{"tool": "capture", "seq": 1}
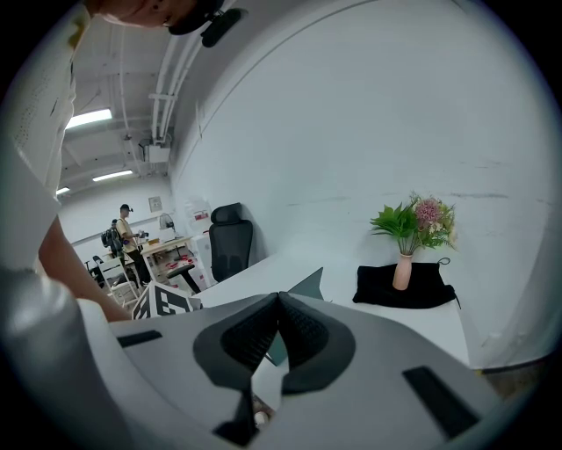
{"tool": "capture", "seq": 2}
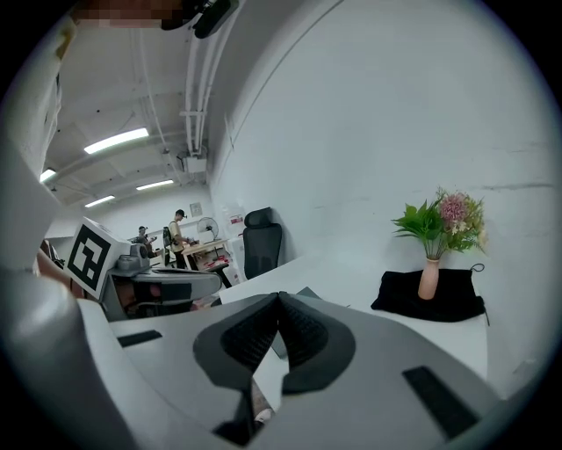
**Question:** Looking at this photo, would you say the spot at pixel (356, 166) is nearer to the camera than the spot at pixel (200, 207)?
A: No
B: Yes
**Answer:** B

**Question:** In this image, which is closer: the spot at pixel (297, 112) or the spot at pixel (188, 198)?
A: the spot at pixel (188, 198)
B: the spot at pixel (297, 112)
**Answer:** B

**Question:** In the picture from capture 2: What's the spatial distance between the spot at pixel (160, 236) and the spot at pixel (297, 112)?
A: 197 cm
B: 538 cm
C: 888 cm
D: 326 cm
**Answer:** B

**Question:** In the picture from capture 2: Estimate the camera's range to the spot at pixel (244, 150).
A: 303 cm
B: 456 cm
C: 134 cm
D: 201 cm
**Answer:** C

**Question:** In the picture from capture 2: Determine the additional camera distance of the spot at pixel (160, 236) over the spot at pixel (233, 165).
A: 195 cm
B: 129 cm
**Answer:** A

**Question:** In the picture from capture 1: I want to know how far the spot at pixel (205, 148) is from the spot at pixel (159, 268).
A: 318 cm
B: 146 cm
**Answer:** A

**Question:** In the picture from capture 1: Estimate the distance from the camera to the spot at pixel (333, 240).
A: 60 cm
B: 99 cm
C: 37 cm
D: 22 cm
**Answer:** A

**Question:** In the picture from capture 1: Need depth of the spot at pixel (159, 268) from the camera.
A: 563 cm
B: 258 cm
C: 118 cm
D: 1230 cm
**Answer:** B

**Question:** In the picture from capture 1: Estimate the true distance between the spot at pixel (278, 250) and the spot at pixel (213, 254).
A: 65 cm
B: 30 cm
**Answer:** A

